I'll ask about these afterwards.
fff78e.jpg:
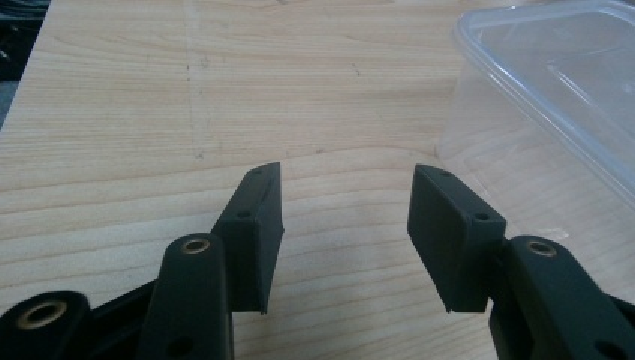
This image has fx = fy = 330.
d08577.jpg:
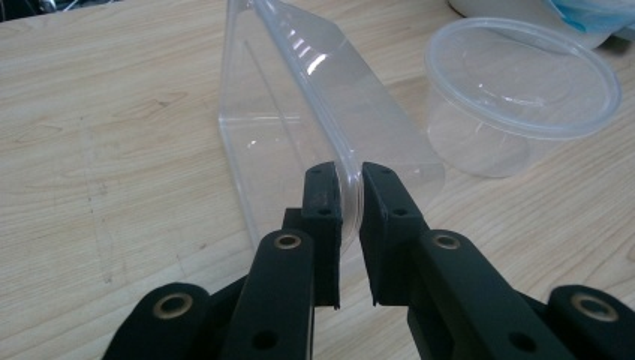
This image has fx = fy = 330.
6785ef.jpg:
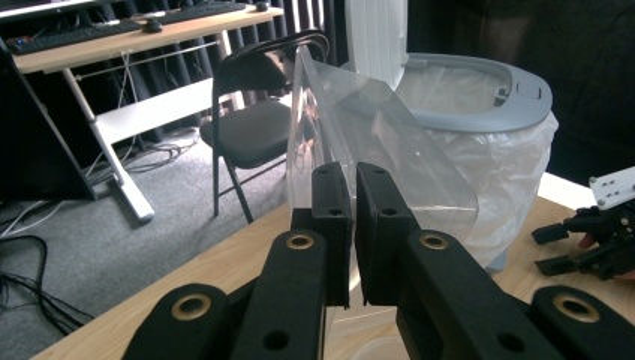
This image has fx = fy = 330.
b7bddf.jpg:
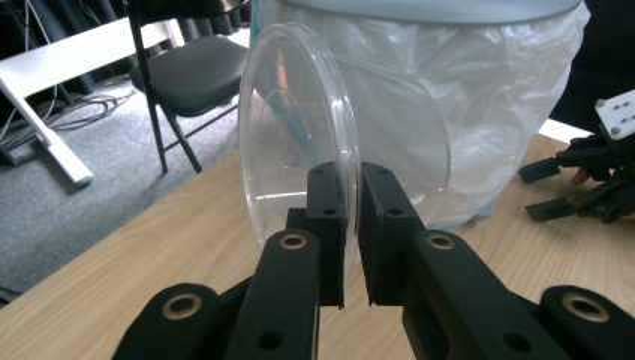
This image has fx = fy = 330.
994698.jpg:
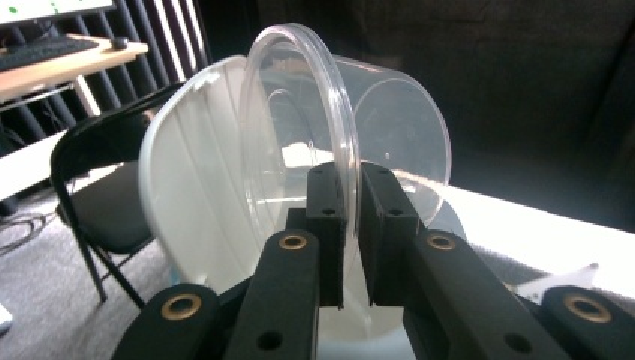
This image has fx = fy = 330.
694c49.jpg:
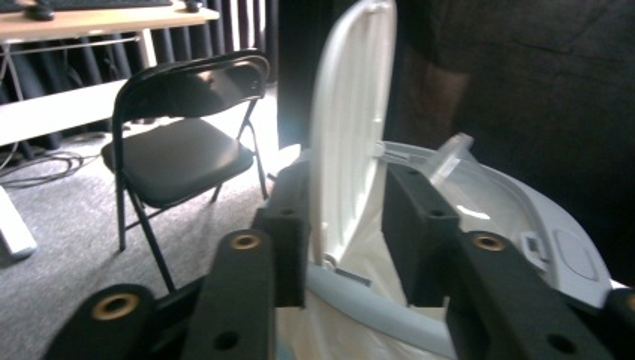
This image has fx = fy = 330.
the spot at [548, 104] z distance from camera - 99.6 centimetres
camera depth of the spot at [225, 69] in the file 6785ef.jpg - 83.8 centimetres
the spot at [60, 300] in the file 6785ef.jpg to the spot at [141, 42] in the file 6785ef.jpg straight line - 97.9 centimetres
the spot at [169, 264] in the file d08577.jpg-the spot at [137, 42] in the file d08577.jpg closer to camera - the spot at [169, 264] in the file d08577.jpg
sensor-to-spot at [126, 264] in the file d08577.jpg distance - 19.3 centimetres
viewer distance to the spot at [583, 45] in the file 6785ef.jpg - 102.3 centimetres
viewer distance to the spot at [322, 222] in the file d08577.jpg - 7.8 centimetres
